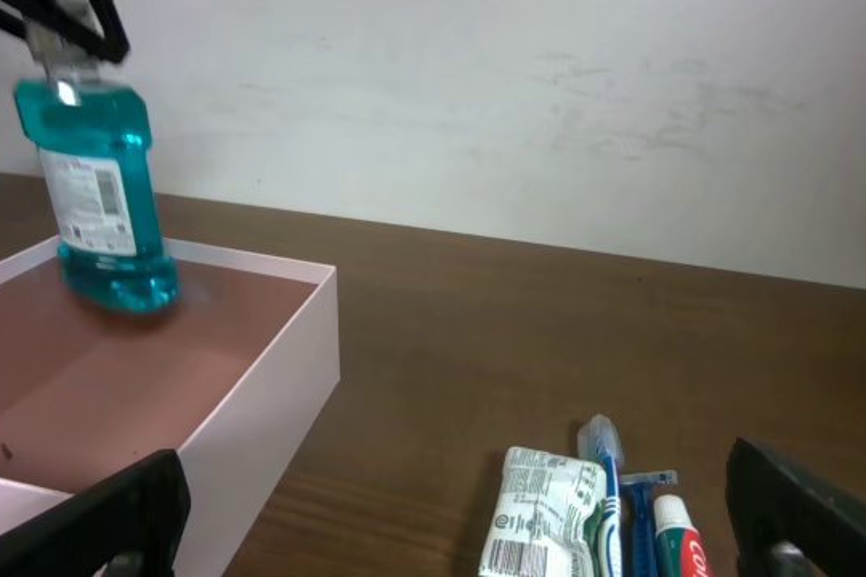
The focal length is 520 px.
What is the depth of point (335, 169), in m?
0.624
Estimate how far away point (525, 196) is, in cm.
59.9
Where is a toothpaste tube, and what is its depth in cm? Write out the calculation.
Location: (677, 539)
Endpoints: (657, 539), (698, 534)
Size in the image = √((698 - 657)² + (539 - 534)²) = 41 px
Physical size ≈ 2.0 cm
Depth = focal length · physical size / size in the image = 520 · 2.0 / 41 = 25.4 cm
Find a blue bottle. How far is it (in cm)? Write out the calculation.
Location: (82, 112)
Endpoints: (62, 39), (138, 312)
Size in the image = √((138 - 62)² + (312 - 39)²) = 283 px
Physical size ≈ 15.2 cm
Depth = focal length · physical size / size in the image = 520 · 15.2 / 283 = 27.9 cm
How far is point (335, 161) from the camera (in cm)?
61.9
